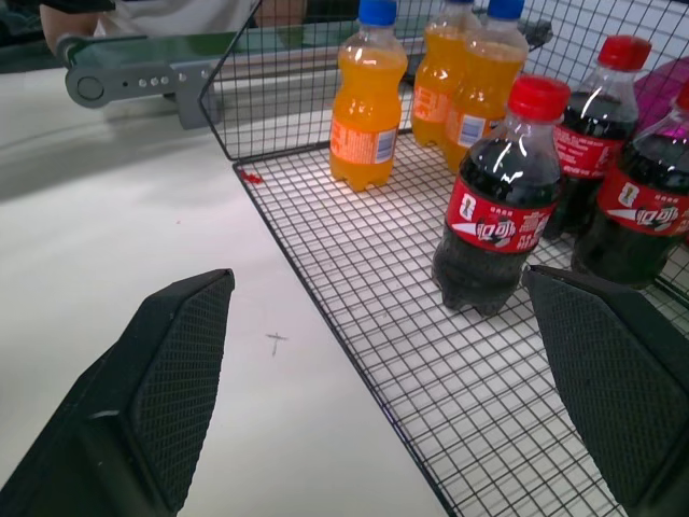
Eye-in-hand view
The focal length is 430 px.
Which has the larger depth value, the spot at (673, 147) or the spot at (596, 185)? the spot at (596, 185)
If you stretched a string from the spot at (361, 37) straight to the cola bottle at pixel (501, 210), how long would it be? 7.4 in
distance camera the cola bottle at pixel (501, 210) 9.7 in
